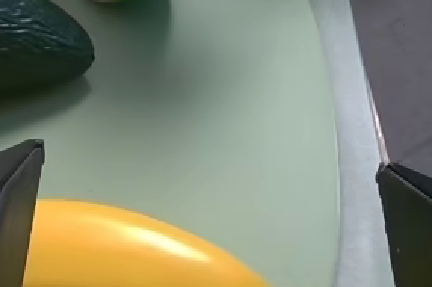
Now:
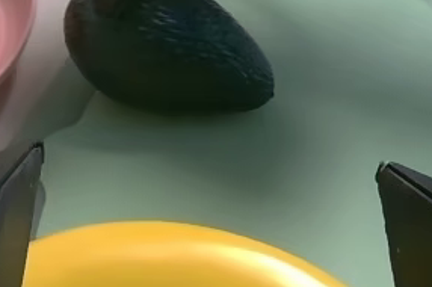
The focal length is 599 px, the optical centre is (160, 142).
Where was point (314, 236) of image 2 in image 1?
[157, 189]
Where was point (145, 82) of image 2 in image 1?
out of view
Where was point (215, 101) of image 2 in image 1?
[31, 80]
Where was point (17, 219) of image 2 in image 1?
on the gripper
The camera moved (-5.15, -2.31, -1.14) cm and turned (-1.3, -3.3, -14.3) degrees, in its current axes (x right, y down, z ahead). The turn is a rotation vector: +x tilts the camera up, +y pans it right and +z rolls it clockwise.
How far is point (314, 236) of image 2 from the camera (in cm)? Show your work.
In image 1: (157, 189)
Lens distortion: small
Without the rotation = (157, 189) rotated by (1.3, 3.3, 14.3) degrees = (181, 178)
Parallax in x = 181 - 314 = -133 px
Pixels from centre = 181 - 160 = 21 px
Depth = (focal length · move right - pixels from centre · move ahead) / parallax = (599 · (-5.15) - 21 · (-1.14)) / (-133) = (-3084.85 - (-23.94)) / (-133) = -3060.91 / (-133) = 23.0 cm
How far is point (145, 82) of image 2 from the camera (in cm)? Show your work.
In image 1: out of view, so can't triangulate
Depth by eye ≈ 23.9 cm
